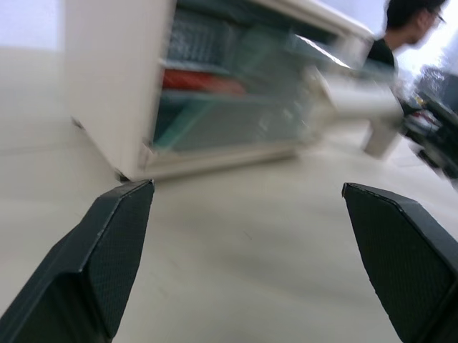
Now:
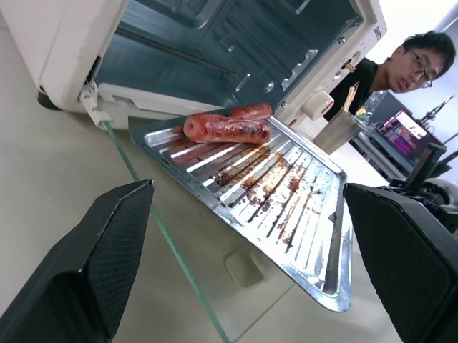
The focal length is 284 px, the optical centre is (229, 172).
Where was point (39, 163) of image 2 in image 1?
hidden
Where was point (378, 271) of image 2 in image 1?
on the gripper
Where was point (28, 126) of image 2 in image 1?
hidden
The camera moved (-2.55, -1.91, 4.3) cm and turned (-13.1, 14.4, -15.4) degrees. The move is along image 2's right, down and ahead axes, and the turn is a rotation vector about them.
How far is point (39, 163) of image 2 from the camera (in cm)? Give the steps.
Match in image 1: hidden, so can't triangulate
Estimated depth ≈ 16.2 cm
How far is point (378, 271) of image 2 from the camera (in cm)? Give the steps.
Match in image 1: it moves with the camera, so can't triangulate
Estimated depth ≈ 8.0 cm
